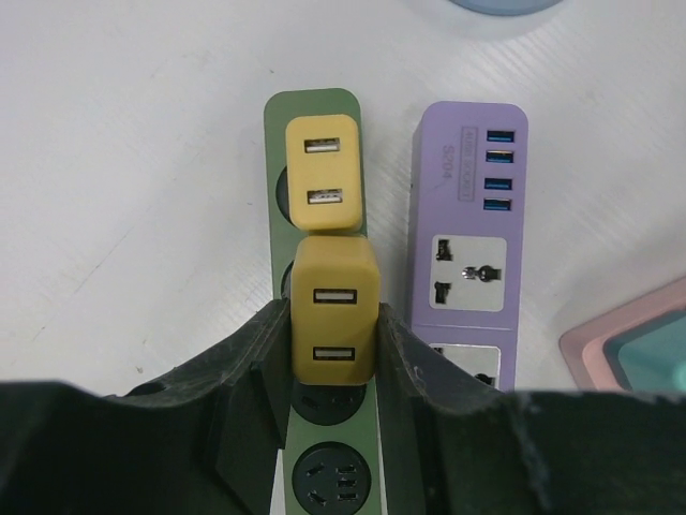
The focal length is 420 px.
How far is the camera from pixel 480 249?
18.9 cm

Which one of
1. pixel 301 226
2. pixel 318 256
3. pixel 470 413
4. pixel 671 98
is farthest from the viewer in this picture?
pixel 671 98

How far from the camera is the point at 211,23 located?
222 mm

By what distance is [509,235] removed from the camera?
188 millimetres

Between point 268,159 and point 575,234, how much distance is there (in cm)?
15.9

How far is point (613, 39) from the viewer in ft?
0.70

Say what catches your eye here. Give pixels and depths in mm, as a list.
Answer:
- yellow two-port plug [334,320]: 121 mm
- green power strip [334,476]: 192 mm

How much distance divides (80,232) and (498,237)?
21.6 centimetres

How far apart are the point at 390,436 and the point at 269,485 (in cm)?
3.6

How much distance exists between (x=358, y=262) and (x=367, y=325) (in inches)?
0.75

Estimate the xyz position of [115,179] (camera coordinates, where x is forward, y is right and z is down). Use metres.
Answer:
(0.225, -0.126, -0.044)

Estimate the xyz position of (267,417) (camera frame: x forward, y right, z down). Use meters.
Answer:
(0.103, -0.020, 0.039)

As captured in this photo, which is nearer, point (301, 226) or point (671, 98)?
point (301, 226)

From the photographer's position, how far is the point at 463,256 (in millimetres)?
189

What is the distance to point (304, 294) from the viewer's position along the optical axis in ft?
0.39

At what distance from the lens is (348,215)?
146mm

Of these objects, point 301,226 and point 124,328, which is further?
point 124,328

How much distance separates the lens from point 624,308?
0.688ft
